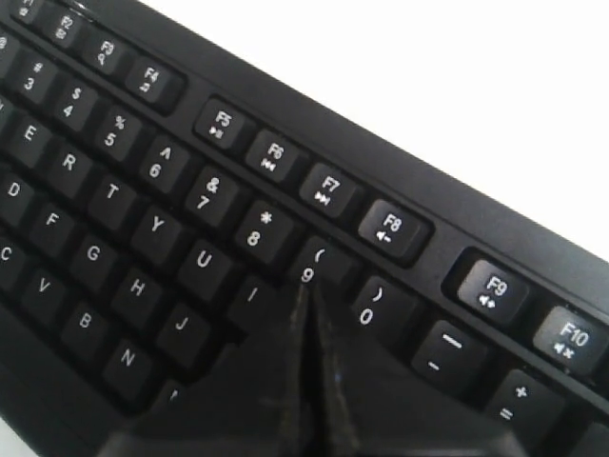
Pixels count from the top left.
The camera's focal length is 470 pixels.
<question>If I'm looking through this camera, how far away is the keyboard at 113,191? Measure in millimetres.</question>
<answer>147</answer>
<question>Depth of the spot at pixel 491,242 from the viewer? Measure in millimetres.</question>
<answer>117</answer>
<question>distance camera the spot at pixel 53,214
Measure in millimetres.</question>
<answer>152</answer>
